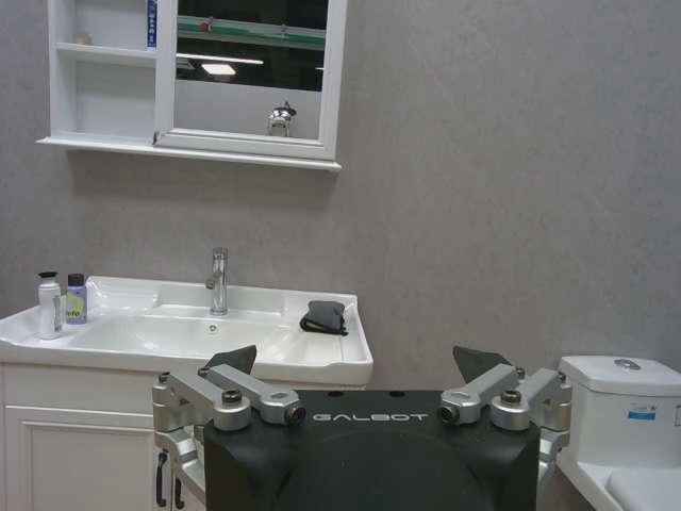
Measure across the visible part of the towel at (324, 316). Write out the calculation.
Real span: about 10.9 cm
Edges: (304, 314), (343, 318)
Span in the image = sqrt((343 - 304)^2 + (318 - 314)^2) = 39 px
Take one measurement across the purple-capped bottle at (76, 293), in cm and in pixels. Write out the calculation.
Real span: about 12.5 cm
Edges: (76, 274), (76, 324)
Span in the image = 324 - 274 = 50 px
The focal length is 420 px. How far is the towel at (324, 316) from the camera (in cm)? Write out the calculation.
Depth = focal length * real span / span in the image = 420 * 10.9 / 39 = 117.4 cm
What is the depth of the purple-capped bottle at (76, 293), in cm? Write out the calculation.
Depth = focal length * real span / span in the image = 420 * 12.5 / 50 = 105.0 cm
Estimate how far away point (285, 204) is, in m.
1.228
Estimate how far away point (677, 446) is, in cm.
117.1
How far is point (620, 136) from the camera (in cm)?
122.8
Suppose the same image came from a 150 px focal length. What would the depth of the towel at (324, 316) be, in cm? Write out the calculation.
Depth = focal length * real span / span in the image = 150 * 10.9 / 39 = 41.9 cm
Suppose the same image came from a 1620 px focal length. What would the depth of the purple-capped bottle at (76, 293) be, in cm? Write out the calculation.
Depth = focal length * real span / span in the image = 1620 * 12.5 / 50 = 405.0 cm
